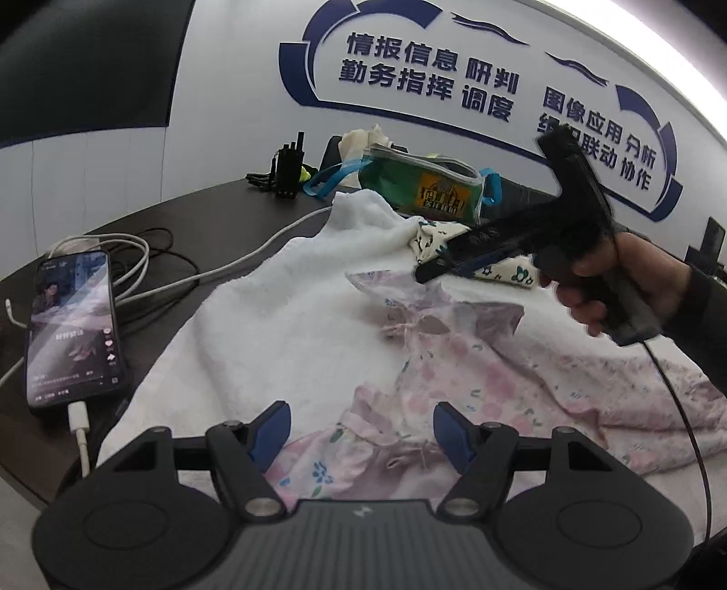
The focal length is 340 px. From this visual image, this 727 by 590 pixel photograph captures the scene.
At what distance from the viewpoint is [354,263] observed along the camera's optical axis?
0.395 meters

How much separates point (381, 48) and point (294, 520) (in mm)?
3045

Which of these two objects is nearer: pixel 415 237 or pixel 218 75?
pixel 415 237

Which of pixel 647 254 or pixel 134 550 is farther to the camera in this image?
pixel 647 254

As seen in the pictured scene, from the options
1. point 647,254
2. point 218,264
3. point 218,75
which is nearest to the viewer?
point 647,254

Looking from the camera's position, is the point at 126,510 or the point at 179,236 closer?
the point at 126,510

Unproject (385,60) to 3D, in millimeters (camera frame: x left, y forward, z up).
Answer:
(-172, 2093, 2167)

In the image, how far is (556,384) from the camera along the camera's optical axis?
0.828 feet

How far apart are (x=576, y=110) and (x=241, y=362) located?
3322mm

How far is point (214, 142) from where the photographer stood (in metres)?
2.466

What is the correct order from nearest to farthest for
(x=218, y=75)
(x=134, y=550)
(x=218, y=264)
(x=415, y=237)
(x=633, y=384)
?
(x=134, y=550), (x=633, y=384), (x=218, y=264), (x=415, y=237), (x=218, y=75)

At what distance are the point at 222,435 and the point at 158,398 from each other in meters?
0.109

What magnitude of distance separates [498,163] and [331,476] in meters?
2.953

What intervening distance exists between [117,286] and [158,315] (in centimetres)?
5.9

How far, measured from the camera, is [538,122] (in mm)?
2201

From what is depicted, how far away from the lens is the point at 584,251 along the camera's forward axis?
0.220 m

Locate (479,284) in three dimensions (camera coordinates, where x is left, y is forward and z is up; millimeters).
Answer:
(-156, 435, 59)

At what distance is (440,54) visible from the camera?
2.020 metres

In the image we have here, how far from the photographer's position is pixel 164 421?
0.510 ft

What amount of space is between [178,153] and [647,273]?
293.2 centimetres

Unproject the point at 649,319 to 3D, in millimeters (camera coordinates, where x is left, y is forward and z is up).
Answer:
(-232, 202, 7)

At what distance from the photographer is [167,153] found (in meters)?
2.049

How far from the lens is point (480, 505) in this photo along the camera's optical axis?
63 mm
